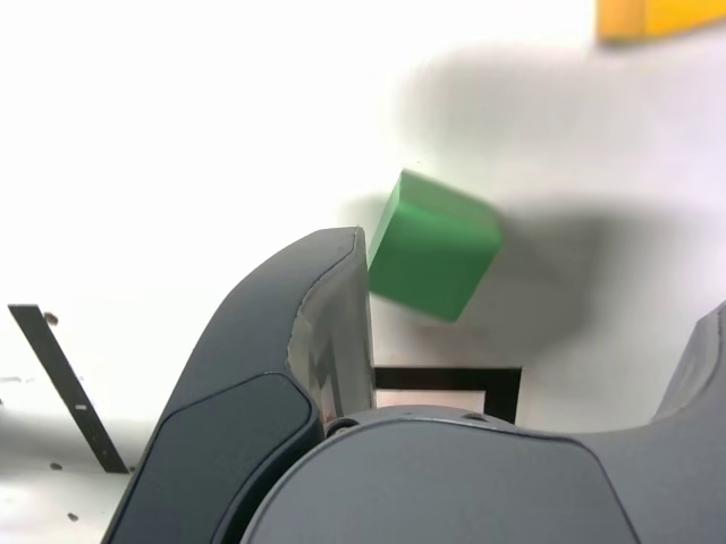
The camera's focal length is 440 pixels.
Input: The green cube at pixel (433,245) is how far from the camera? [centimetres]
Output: 15.8 cm
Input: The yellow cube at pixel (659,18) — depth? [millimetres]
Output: 121 mm
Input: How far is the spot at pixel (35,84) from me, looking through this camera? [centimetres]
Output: 18.8 cm
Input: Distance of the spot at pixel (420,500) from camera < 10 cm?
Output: Yes
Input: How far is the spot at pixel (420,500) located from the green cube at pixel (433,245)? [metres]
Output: 0.114 m
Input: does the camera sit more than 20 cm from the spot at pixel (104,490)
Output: Yes
